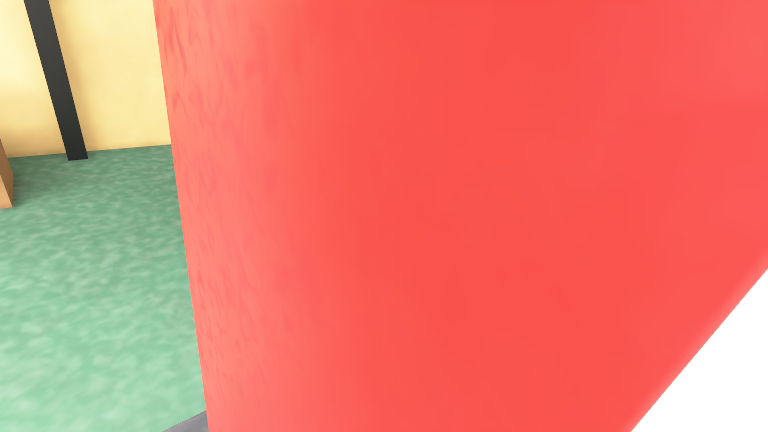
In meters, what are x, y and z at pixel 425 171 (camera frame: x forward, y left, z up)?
(0.115, -0.013, 0.014)

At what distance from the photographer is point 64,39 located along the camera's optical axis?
2162 millimetres

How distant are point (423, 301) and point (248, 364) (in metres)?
0.274

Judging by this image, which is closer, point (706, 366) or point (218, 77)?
point (218, 77)

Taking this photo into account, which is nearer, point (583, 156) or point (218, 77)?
point (583, 156)

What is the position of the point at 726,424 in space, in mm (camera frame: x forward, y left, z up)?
(928, -842, -513)

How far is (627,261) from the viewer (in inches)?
2.99

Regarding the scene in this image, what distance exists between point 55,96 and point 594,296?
9.564 feet

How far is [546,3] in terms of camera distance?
7.8 centimetres

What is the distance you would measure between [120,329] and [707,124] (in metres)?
1.695

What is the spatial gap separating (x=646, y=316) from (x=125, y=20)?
2.994 meters

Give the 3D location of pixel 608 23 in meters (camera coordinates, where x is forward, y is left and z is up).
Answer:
(0.070, -0.042, 0.036)

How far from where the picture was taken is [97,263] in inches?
63.97

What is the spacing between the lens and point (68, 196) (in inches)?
79.37

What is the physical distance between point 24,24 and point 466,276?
294.6cm

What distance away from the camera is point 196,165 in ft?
1.113

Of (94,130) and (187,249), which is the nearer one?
(187,249)

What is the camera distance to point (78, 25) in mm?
2170

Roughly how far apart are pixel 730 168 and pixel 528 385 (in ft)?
0.227

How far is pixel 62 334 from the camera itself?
1.307 metres

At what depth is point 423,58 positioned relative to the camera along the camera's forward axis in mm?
106

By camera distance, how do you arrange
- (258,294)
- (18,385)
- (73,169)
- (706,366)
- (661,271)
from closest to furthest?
(661,271), (258,294), (706,366), (18,385), (73,169)

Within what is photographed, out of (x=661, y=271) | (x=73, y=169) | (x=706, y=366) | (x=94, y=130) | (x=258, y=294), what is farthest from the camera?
(x=94, y=130)
